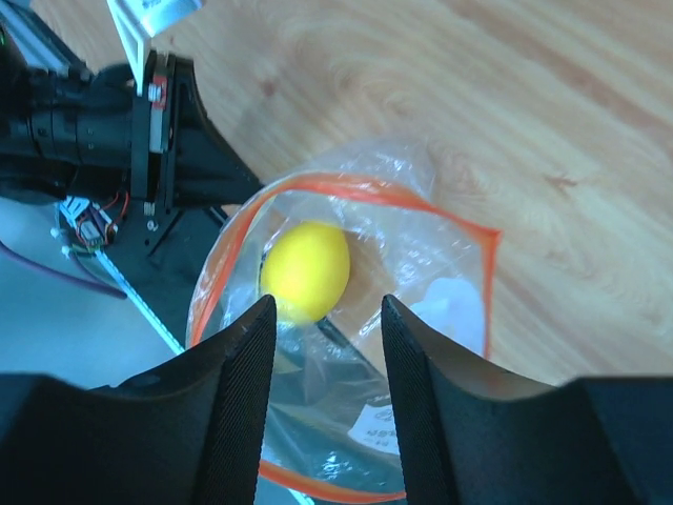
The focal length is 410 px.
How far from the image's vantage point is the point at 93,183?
0.39 metres

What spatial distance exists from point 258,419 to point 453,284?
240mm

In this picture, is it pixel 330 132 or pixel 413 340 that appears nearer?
pixel 413 340

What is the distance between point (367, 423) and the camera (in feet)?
1.10

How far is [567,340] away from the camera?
0.954 ft

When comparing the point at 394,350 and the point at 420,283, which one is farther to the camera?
the point at 420,283

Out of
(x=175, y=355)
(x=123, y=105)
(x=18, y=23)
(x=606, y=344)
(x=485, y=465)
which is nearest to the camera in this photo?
(x=485, y=465)

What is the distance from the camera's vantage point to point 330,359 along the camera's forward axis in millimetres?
349

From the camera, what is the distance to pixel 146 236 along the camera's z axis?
0.42m

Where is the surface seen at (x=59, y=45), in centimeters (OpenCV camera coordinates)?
(-32.3, -24.3, 47.6)

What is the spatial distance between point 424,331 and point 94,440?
8.1 cm

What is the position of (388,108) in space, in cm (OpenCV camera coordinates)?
(4.7, -11.8, 33.8)

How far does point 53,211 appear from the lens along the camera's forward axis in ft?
1.55

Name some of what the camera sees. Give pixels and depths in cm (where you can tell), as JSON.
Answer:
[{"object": "orange-red zip strip", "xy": [358, 186]}, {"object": "white label", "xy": [384, 426], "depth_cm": 33.2}]

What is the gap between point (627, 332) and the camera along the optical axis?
0.913 feet

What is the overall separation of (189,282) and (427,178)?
0.806 ft

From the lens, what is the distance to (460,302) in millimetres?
315

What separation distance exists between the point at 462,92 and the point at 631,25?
0.12 metres
